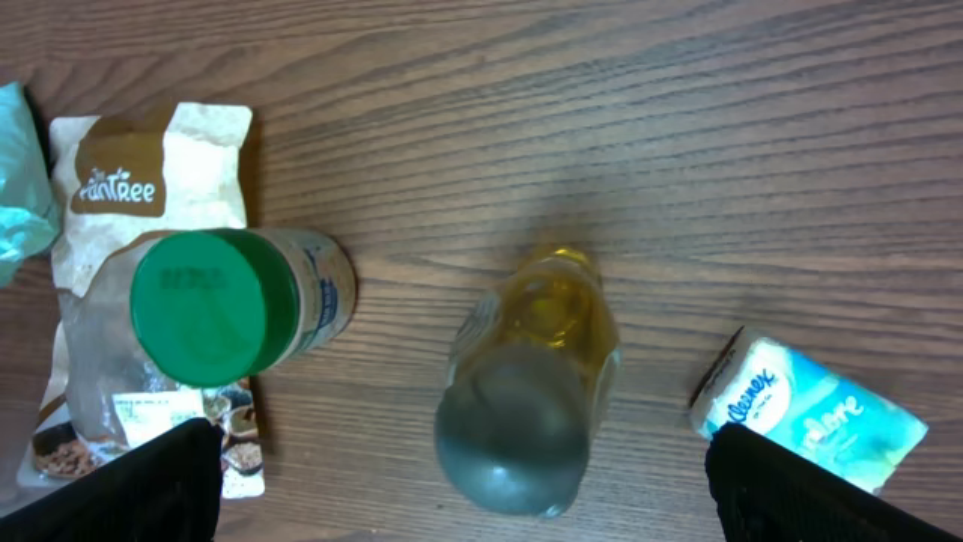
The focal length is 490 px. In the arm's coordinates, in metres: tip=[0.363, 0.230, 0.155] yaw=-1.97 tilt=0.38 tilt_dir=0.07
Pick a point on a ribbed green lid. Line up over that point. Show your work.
Ribbed green lid: at (215, 303)
Where the gripper would land: (476, 448)
Offset right in the picture ≈ -0.122 m
Offset up in the picture ≈ 0.012 m
Picture right, in the arm's axes = (cos(yaw), sin(yaw)) = (cos(-1.97), sin(-1.97)) = (-0.389, -0.921)
Picture up, in the arm's axes = (-sin(yaw), cos(yaw)) = (0.921, -0.389)
Move = offset right * picture right + offset up * picture up = -0.122 * (-0.389, -0.921) + 0.012 * (0.921, -0.389) = (0.059, 0.108) m
Goal = tip + move = (0.363, 0.230) + (0.059, 0.108) = (0.422, 0.338) m
Distance to move = sqrt(0.059^2 + 0.108^2) = 0.123 m
Lined up before the move (within 0.02 m)? 0.123 >= 0.02, so no
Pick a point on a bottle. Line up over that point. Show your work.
Bottle: at (536, 359)
Where the gripper would land: (476, 448)
Offset right in the picture ≈ 0.011 m
Offset up in the picture ≈ 0.015 m
Picture right, in the arm's axes = (cos(yaw), sin(yaw)) = (cos(-1.97), sin(-1.97)) = (-0.389, -0.921)
Picture up, in the arm's axes = (-sin(yaw), cos(yaw)) = (0.921, -0.389)
Move = offset right * picture right + offset up * picture up = 0.011 * (-0.389, -0.921) + 0.015 * (0.921, -0.389) = (0.010, -0.016) m
Goal = tip + move = (0.363, 0.230) + (0.010, -0.016) = (0.373, 0.214) m
Distance to move = sqrt(0.010^2 + (-0.016)^2) = 0.019 m
Lined up before the move (within 0.02 m)? 0.019 < 0.02, so yes
